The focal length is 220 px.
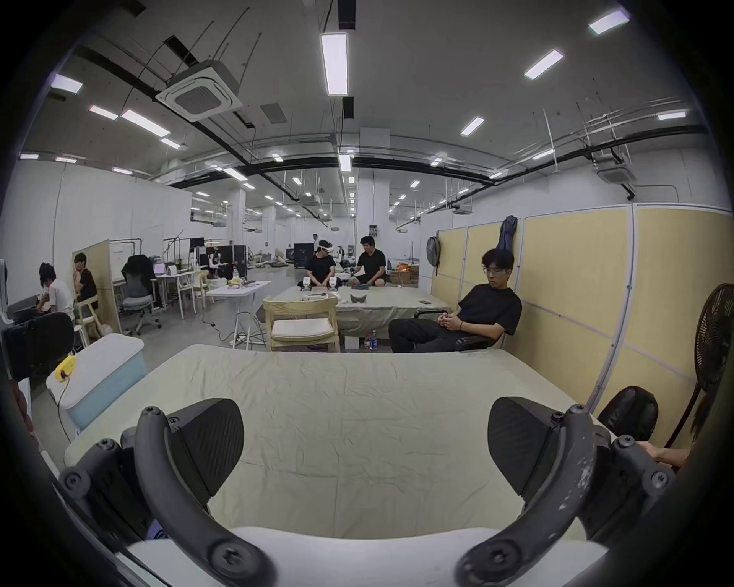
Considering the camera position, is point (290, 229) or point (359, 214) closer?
point (359, 214)

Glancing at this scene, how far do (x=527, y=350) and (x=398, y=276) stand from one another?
526.4cm

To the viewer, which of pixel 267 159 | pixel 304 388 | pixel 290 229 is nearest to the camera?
pixel 304 388

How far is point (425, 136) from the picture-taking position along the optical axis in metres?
6.00

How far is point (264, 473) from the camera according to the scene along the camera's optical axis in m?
0.41

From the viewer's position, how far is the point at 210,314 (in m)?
3.16

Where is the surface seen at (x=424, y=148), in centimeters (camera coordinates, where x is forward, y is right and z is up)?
(631.5, 199.0, 508.5)

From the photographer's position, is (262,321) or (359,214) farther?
(359,214)

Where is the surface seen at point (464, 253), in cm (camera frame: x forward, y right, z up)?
(242.9, 118.0, 49.5)

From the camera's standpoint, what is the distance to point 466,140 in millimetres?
5717

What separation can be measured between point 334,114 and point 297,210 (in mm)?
3773

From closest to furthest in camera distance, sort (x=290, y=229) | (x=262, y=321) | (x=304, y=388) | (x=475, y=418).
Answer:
(x=475, y=418) → (x=304, y=388) → (x=262, y=321) → (x=290, y=229)

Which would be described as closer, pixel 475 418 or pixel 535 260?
pixel 475 418

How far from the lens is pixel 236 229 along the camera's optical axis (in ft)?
21.85

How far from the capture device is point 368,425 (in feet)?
2.10

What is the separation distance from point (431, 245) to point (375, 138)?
5099 mm

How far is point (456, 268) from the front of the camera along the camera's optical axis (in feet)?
8.65

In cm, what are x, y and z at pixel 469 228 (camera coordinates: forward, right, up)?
(234.2, 122.3, 78.8)

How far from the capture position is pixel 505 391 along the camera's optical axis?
30.28 inches

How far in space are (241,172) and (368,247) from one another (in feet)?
16.09

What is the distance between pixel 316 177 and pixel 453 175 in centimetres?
472.5

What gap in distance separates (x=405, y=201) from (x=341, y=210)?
8.228ft

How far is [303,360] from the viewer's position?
105.1 cm
